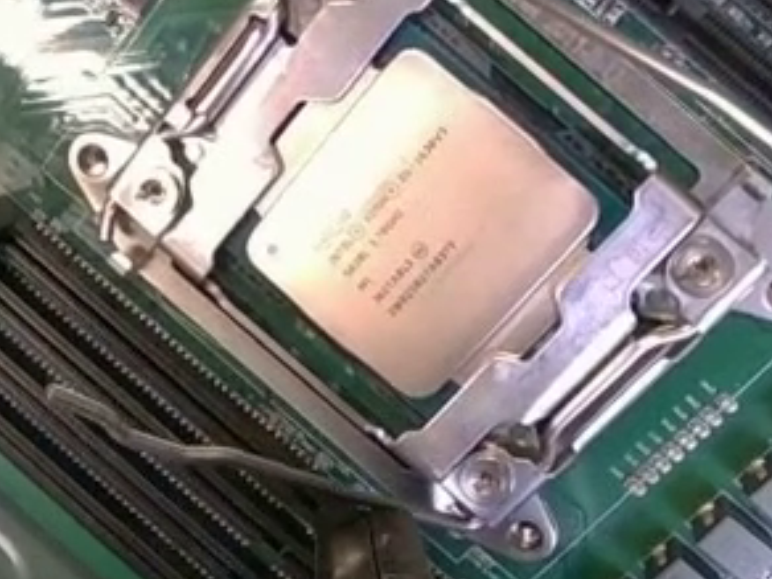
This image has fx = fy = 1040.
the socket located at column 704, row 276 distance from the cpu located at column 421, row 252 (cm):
4.1
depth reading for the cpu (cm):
15.7
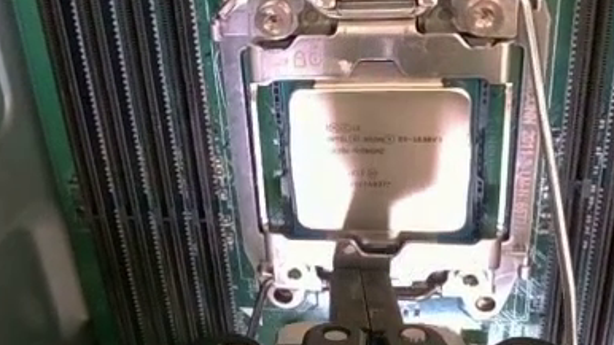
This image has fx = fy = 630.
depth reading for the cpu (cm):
15.0
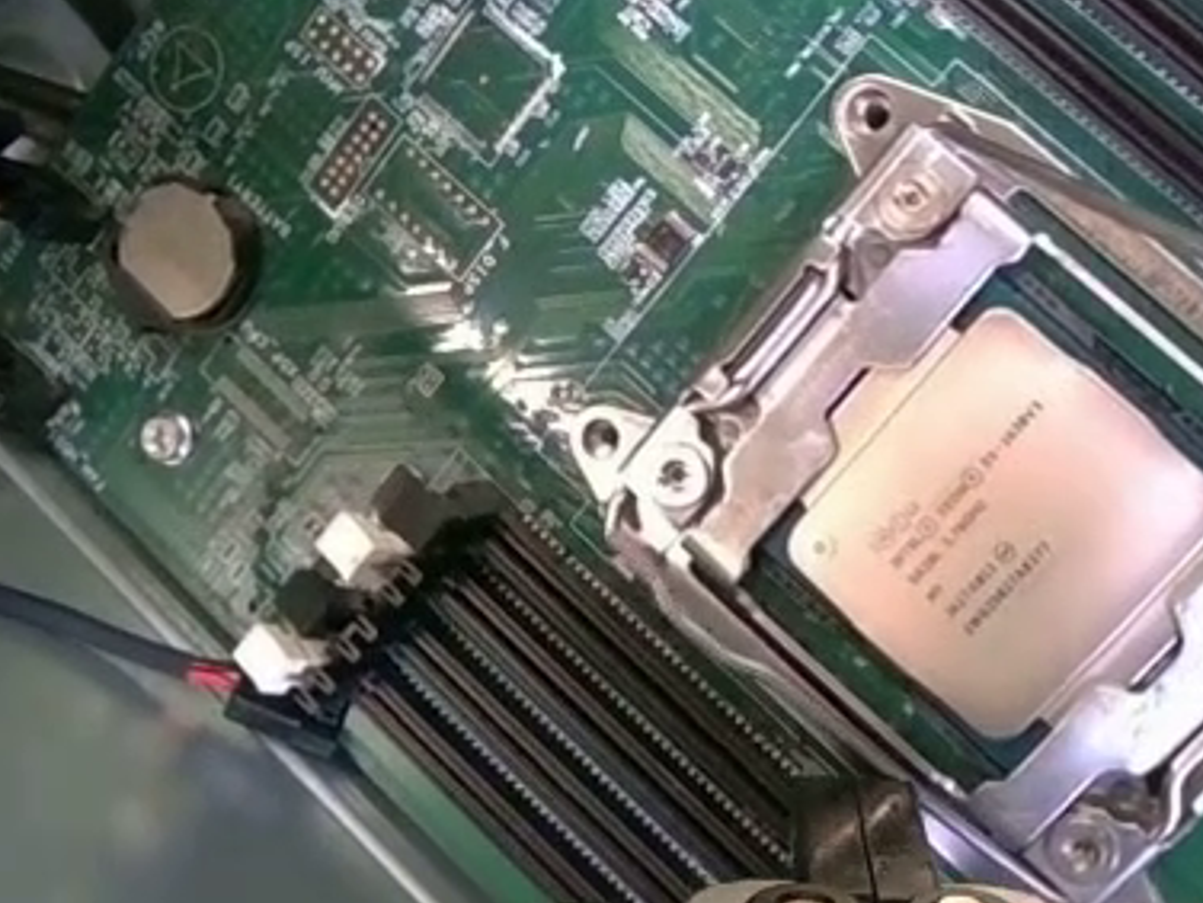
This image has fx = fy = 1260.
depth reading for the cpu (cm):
15.4
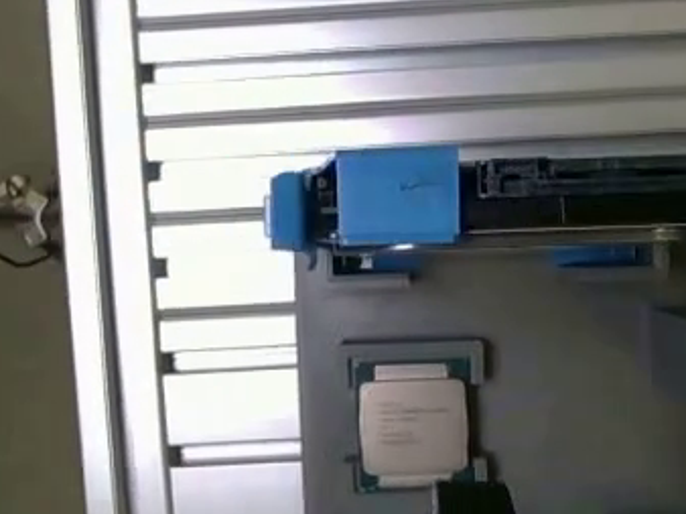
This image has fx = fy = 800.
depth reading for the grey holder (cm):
32.3
